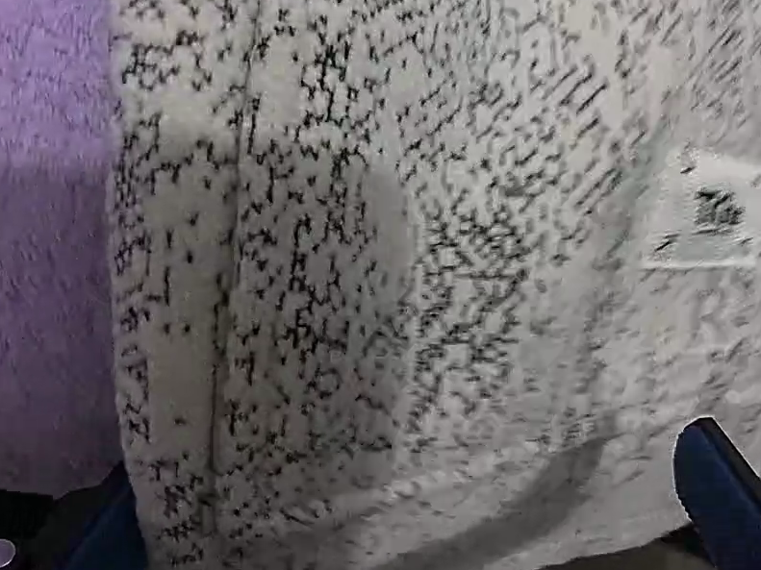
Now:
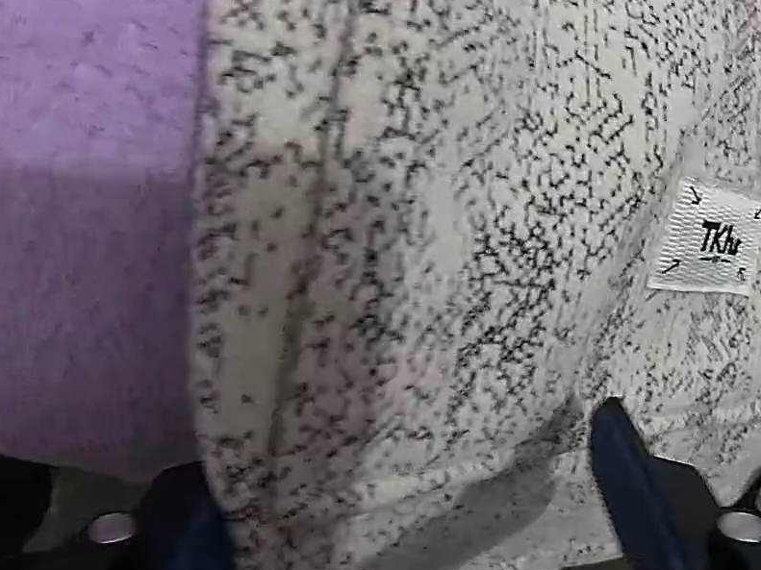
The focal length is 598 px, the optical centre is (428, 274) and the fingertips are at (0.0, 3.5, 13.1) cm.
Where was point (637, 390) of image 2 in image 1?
[637, 379]
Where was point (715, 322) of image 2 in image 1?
[720, 299]
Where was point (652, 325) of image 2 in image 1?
[650, 308]
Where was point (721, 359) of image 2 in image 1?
[729, 339]
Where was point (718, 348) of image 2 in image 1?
[726, 327]
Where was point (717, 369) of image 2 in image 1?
[726, 349]
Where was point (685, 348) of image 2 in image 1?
[689, 330]
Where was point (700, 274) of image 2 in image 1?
[699, 249]
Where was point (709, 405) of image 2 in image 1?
[720, 387]
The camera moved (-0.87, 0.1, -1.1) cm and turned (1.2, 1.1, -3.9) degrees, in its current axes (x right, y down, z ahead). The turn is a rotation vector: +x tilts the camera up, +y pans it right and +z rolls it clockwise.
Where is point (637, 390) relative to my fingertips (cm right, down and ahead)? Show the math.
Same point in image 1: (637, 379)
Lens distortion: too large to triangulate
Estimated depth ≈ 14.0 cm
Right of the camera ≈ 5.2 cm
Down from the camera ≈ 2.9 cm
Offset = (right, down, depth) − fingertips = (5.2, 2.9, 14.0) − (0.0, 3.5, 13.1) = (5.2, -0.6, 0.9) cm
Between the fingers? no
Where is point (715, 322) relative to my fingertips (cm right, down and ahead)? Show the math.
Same point in image 1: (720, 299)
Lens distortion: too large to triangulate
Estimated depth ≈ 15.0 cm
Right of the camera ≈ 7.9 cm
Down from the camera ≈ 1.3 cm
Offset = (right, down, depth) − fingertips = (7.9, 1.3, 15.0) − (0.0, 3.5, 13.1) = (7.9, -2.2, 1.9) cm
Between the fingers? no
